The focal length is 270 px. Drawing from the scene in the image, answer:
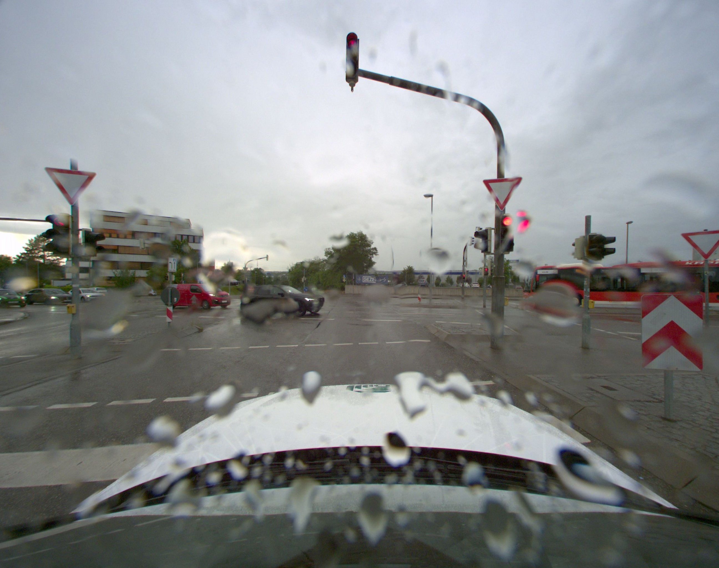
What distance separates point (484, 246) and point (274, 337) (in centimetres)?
629

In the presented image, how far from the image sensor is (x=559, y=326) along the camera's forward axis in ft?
33.5

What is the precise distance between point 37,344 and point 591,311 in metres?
12.9

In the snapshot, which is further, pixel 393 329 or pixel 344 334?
pixel 393 329

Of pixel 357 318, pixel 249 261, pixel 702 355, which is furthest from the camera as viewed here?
pixel 249 261

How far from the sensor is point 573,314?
310 cm

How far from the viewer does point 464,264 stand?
31078mm

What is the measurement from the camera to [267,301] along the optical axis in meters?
14.0

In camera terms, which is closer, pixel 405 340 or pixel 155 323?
pixel 405 340

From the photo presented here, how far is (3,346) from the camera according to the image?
749 centimetres

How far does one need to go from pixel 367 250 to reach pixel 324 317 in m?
38.8

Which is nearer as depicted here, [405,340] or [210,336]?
[405,340]

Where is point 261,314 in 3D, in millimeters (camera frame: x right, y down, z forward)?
(-5591, 1745, 14636)

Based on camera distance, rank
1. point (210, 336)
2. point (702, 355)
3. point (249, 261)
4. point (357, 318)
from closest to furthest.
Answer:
point (702, 355) → point (210, 336) → point (357, 318) → point (249, 261)

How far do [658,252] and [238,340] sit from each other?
1207 centimetres

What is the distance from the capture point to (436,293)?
116 feet

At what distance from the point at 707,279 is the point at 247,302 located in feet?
94.1

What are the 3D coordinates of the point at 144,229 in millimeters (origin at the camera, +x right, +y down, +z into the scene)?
(-46725, -11132, 57036)

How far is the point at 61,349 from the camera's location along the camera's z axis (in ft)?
21.3

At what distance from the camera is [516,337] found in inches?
295

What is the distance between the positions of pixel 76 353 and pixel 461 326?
990cm

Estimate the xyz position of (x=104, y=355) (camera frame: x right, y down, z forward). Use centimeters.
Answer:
(-581, 161, 600)

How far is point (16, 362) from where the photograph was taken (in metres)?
5.65
